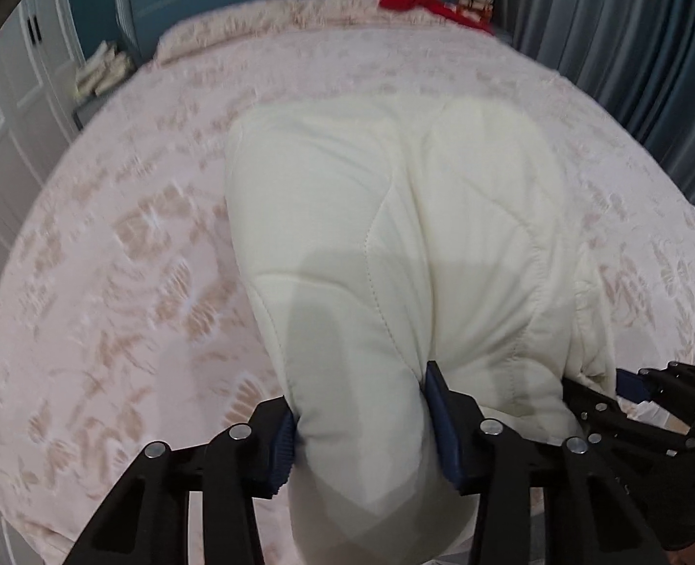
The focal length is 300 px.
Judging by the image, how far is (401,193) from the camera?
0.125 metres

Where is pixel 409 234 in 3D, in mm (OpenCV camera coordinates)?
(25, -20, 121)

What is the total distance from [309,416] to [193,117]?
0.655m

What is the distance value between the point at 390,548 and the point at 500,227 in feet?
0.465

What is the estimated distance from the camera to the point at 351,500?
7.9cm

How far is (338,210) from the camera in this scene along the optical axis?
117mm

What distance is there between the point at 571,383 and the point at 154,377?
33.3cm

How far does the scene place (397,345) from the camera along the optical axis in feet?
0.346

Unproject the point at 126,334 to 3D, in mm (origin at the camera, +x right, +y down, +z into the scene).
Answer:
(-243, 54, 262)

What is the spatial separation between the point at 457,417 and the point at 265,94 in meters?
0.666

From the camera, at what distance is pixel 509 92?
564mm

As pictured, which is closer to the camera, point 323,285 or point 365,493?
point 365,493

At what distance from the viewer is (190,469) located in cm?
6.2

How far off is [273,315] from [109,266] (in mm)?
363

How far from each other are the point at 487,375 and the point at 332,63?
79.3 centimetres

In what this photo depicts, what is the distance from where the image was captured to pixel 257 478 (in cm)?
6.2

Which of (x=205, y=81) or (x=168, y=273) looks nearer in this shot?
(x=168, y=273)

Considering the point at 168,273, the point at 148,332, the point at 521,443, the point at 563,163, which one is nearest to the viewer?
the point at 521,443

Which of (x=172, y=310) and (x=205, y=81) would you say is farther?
(x=205, y=81)

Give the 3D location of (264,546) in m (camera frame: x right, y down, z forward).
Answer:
(-0.070, 0.207, 0.164)

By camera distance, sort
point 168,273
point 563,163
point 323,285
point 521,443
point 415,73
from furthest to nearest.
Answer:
point 415,73 → point 563,163 → point 168,273 → point 323,285 → point 521,443

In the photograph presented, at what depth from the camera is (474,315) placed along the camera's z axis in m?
0.120

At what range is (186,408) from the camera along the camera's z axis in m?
0.223
